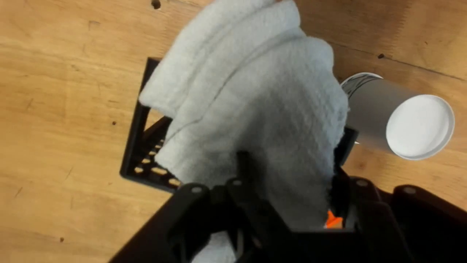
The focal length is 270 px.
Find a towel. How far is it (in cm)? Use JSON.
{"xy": [242, 84], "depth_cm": 13.2}
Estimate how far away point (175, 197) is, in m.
0.113
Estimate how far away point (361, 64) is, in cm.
27.9
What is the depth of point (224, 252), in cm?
13.0
